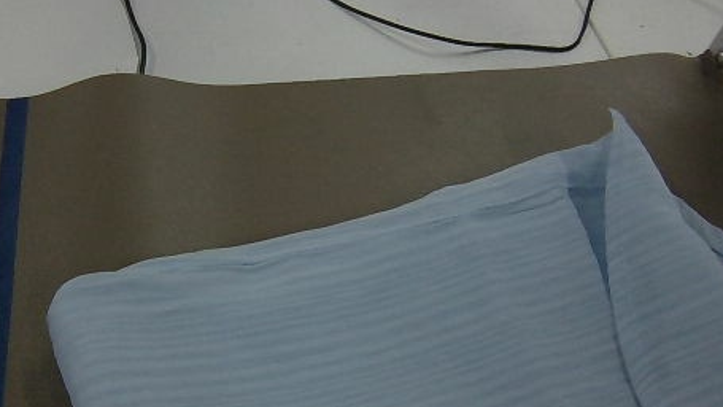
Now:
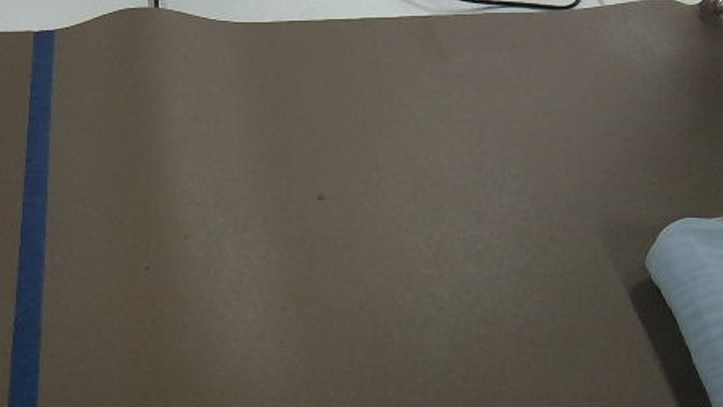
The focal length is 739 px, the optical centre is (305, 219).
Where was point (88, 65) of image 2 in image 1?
[61, 136]
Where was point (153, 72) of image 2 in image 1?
[128, 142]
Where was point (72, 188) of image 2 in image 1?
[39, 272]
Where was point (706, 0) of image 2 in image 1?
[708, 53]
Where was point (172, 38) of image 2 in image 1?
[149, 105]
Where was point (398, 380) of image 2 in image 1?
out of view
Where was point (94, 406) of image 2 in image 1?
out of view
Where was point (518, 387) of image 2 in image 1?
out of view
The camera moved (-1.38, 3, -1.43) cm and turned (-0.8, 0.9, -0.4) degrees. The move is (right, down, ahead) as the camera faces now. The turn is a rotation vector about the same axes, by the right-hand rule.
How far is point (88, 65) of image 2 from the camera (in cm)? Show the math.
In image 1: (61, 136)
Lens distortion: small
Without the rotation = (61, 136) rotated by (0.8, -0.9, 0.4) degrees = (48, 123)
Shift in y = 123 - 65 = 58 px
Pixels from centre = 123 - 219 = -96 px
Depth = (focal length · move down - pixels from centre · move ahead) / shift = (739 · 3 - (-96) · (-1.43)) / 58 = (2217 - 137.28) / 58 = 2079.72 / 58 = 35.9 cm
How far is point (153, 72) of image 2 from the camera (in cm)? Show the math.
In image 1: (128, 142)
Lens distortion: small
Without the rotation = (128, 142) rotated by (0.8, -0.9, 0.4) degrees = (116, 130)
Shift in y = 130 - 72 = 58 px
Pixels from centre = 130 - 219 = -89 px
Depth = (focal length · move down - pixels from centre · move ahead) / shift = (739 · 3 - (-89) · (-1.43)) / 58 = (2217 - 127.27) / 58 = 2089.73 / 58 = 36.0 cm
